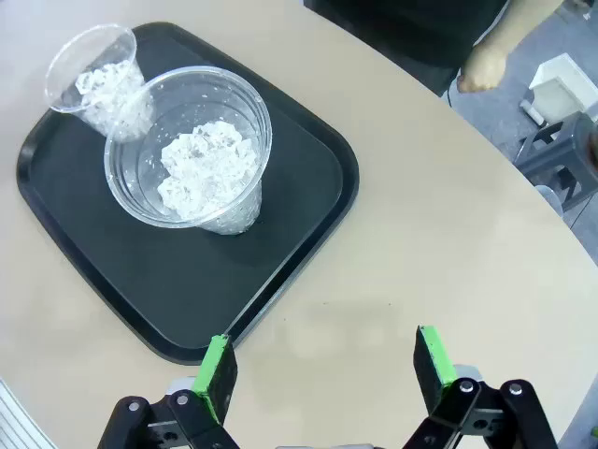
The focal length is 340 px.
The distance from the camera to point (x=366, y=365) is 278 millimeters.
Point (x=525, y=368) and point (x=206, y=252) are 335 millimeters apart.
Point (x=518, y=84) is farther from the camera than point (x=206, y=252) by 896 millimeters.
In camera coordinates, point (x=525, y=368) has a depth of 268 millimeters.
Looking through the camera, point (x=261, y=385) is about 279 millimeters away.
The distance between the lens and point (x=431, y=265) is 291 millimeters.
